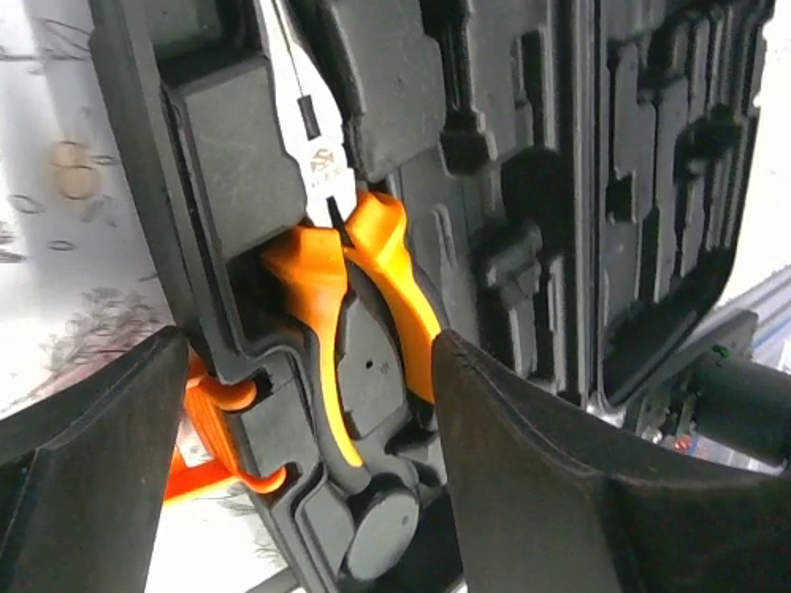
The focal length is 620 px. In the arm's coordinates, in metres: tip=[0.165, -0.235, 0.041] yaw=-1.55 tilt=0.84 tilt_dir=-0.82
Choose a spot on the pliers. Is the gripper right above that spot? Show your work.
Pliers: pixel (359, 225)
Going straight down, the gripper lands at: (297, 336)
Gap right in the picture ≈ 0.021 m
Gap up in the picture ≈ 0.024 m
Picture right, in the arm's axes = (cos(yaw), sin(yaw)) = (cos(-1.55), sin(-1.55)) = (0.021, -1.000)
Picture up, in the arm's axes = (-sin(yaw), cos(yaw)) = (1.000, 0.021)
Move = gap right × picture right + gap up × picture up = 0.021 × (0.021, -1.000) + 0.024 × (1.000, 0.021) = (0.024, -0.020) m
Goal = tip + move = (0.165, -0.235) + (0.024, -0.020) = (0.189, -0.255) m
Length of the move = √(0.024² + (-0.020)²) = 0.031 m
Lined up (within 0.02 m)? 0.031 ≥ 0.02, so no
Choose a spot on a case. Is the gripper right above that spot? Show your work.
Case: pixel (538, 46)
Going straight down, the gripper lands at: (297, 336)
Gap right in the picture ≈ 0.086 m
Gap up in the picture ≈ 0.067 m
Picture right, in the arm's axes = (cos(yaw), sin(yaw)) = (cos(-1.55), sin(-1.55)) = (0.021, -1.000)
Picture up, in the arm's axes = (-sin(yaw), cos(yaw)) = (1.000, 0.021)
Move = gap right × picture right + gap up × picture up = 0.086 × (0.021, -1.000) + 0.067 × (1.000, 0.021) = (0.069, -0.085) m
Goal = tip + move = (0.165, -0.235) + (0.069, -0.085) = (0.234, -0.320) m
Length of the move = √(0.069² + (-0.085)²) = 0.109 m
Lined up (within 0.02 m)? 0.109 ≥ 0.02, so no
